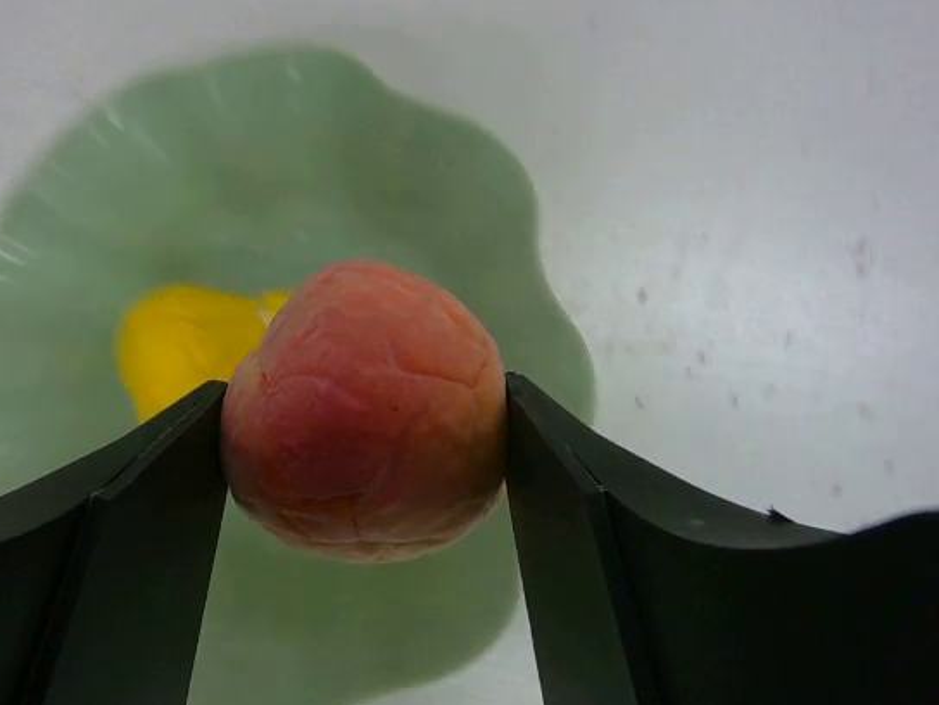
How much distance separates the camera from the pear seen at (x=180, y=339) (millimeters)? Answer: Close to 238 mm.
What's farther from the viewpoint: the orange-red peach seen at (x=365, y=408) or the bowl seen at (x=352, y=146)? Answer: the bowl
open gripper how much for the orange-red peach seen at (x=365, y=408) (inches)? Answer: The orange-red peach seen at (x=365, y=408): about 2.1 in.
